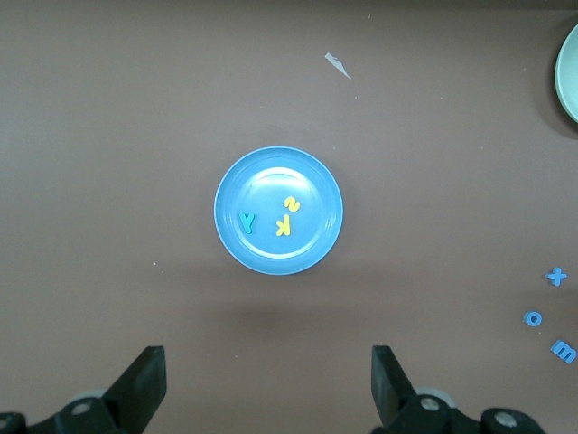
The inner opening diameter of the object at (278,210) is 185 mm.
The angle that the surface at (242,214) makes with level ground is 6 degrees.
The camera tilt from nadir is 3 degrees.
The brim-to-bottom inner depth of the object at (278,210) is 16 mm.
